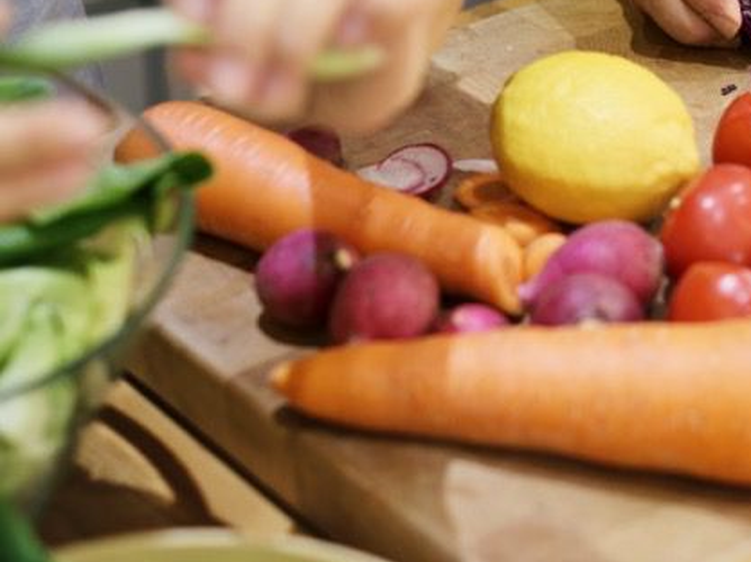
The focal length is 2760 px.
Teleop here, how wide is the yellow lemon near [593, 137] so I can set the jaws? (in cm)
6 cm.
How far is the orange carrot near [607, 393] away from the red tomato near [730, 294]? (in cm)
6 cm.
